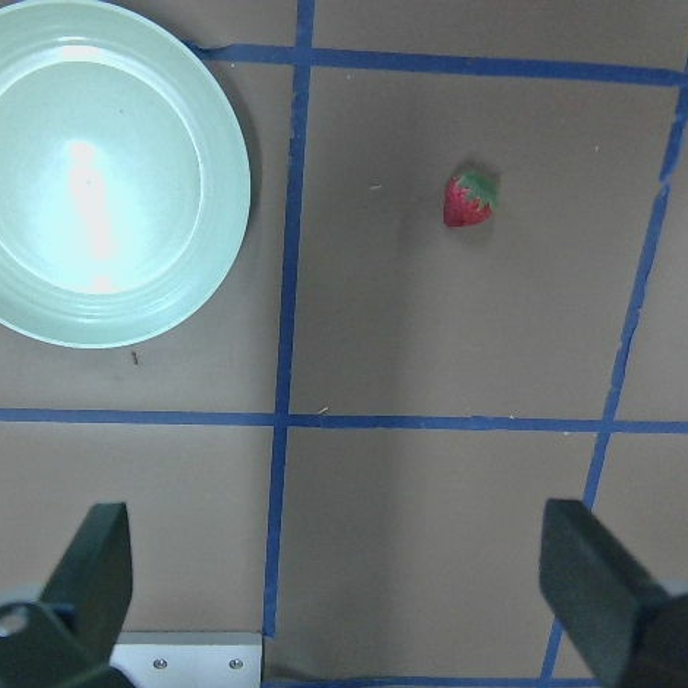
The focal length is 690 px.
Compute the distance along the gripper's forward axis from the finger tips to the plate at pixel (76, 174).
Around 27.2cm to go.
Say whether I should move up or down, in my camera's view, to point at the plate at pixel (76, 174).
I'd say up.
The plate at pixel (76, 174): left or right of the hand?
Pretty sure it's left.
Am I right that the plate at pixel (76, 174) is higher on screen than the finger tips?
Yes.
